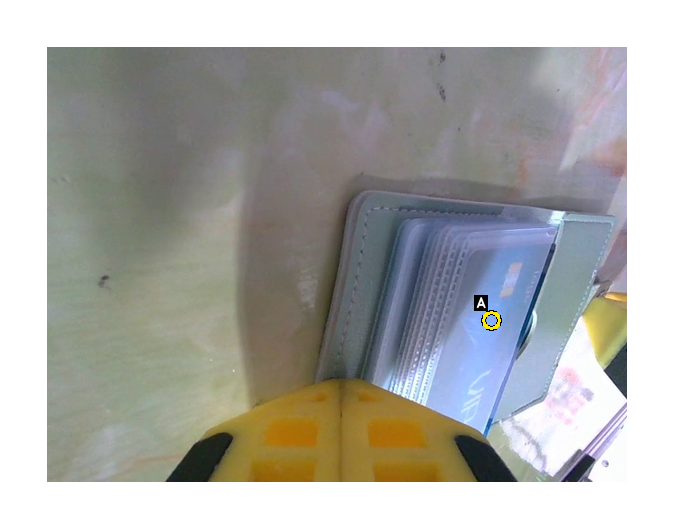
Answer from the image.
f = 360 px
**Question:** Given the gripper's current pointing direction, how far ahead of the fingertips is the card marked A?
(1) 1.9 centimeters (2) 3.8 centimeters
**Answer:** (1)

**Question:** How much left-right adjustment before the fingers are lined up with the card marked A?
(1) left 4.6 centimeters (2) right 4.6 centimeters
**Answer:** (2)

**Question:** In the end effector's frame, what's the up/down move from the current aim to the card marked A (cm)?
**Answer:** Up 0.4 centimeters

